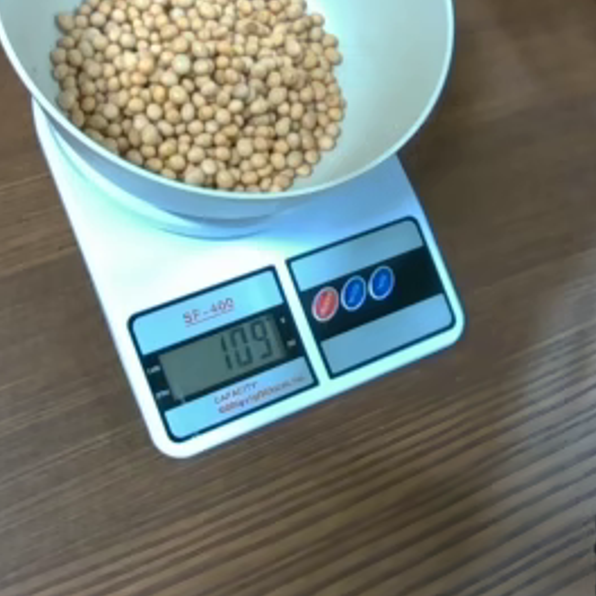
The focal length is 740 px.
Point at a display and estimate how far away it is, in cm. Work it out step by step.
Pixel: (226, 355)
Edges: (167, 379), (278, 335)
Apparent span = √((278 − 167)² + (379 − 335)²) = 119 px
Physical span ≈ 5.1 cm
Depth = focal length × physical span ÷ apparent span = 740 × 5.1 ÷ 119 = 31.7 cm
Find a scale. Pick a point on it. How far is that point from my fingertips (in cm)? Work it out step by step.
Where the fingertips would meet: pixel (270, 538), depth ≈ 9.5 cm
Scale: pixel (272, 310), depth ≈ 31.7 cm
Forward = object depth − fingertip depth = 31.7 − 9.5 = 22.2 cm
Right of the fingertips ≈ -0.2 cm
Down from the fingertips ≈ -2.0 cm
Straight-line distance = √(forward² + right² + down²) = √(22.2² + (-0.2)² + (-2.0)²) = 22.3 cm
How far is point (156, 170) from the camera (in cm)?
28.8
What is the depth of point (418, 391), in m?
0.34
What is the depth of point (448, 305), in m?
0.34
